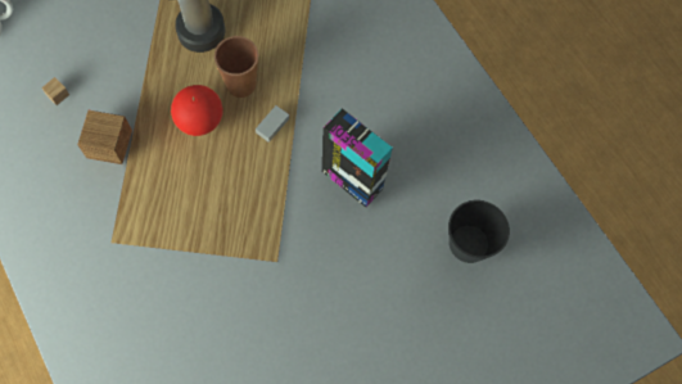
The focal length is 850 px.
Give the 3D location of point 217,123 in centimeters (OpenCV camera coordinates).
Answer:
(-19.7, -10.9, 134.8)

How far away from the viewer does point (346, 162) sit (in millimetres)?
1246

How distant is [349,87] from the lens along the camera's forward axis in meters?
1.418

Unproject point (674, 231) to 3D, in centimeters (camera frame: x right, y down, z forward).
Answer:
(84.5, 9.8, 227.3)

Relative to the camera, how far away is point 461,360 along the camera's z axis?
4.208 ft

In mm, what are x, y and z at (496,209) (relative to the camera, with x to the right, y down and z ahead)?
(225, 25, 1275)

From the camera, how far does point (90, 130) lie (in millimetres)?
1313

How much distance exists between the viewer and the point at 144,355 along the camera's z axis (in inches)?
49.87

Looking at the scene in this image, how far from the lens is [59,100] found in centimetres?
138.6

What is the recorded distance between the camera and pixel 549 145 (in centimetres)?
233.8

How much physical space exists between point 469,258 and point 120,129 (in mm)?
570

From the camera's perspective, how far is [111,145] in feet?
4.283

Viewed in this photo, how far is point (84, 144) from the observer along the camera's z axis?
130.5 cm
